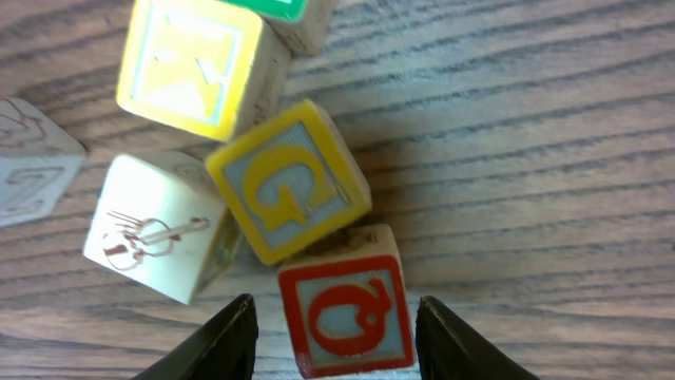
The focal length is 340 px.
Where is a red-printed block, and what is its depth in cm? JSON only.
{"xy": [343, 288], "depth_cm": 8.0}
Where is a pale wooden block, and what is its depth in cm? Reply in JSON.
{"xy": [43, 154], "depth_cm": 10.0}
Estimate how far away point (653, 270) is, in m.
0.11
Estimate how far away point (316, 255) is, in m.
0.09
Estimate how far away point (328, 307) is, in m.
0.08
